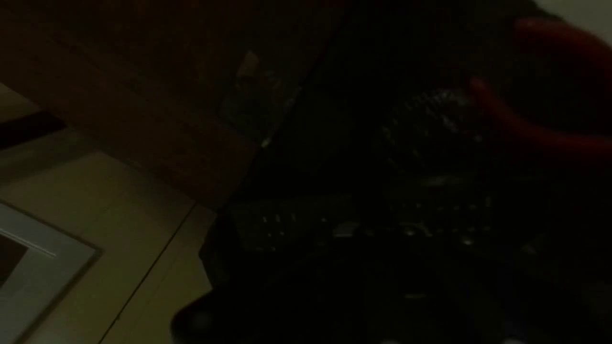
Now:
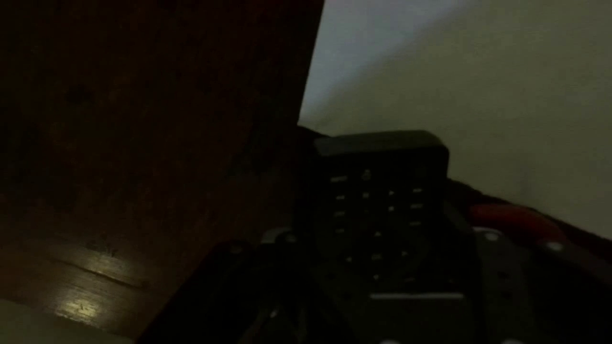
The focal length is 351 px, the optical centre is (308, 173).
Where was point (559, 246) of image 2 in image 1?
on the gripper
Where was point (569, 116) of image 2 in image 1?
out of view
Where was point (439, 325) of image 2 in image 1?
on the gripper
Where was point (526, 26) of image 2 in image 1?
out of view
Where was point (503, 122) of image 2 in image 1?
out of view
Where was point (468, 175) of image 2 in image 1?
out of view
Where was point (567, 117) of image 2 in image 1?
out of view
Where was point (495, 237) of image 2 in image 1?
on the gripper
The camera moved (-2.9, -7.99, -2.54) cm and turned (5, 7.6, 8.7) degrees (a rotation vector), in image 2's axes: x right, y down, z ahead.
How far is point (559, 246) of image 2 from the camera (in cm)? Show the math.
Same point in image 1: it moves with the camera, so can't triangulate
Estimated depth ≈ 11.6 cm
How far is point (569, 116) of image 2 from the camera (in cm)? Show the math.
Same point in image 1: out of view, so can't triangulate
Estimated depth ≈ 17.3 cm
